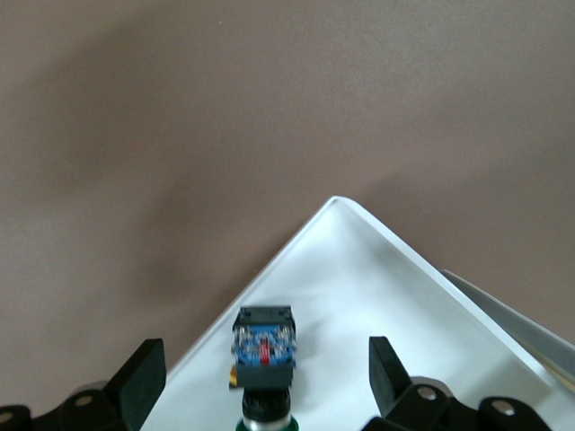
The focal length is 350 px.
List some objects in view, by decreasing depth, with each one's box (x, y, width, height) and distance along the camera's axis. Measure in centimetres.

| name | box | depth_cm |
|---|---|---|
| white plastic tray | [143, 197, 432, 234] | 22.5 |
| blue circuit board device | [229, 306, 67, 84] | 19.4 |

